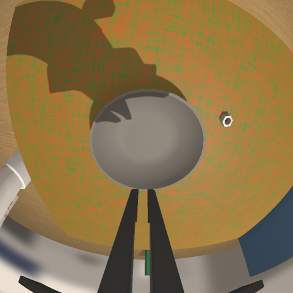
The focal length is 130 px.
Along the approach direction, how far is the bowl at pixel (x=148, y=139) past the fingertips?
8.3 cm forward.

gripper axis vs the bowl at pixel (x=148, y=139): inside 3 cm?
yes

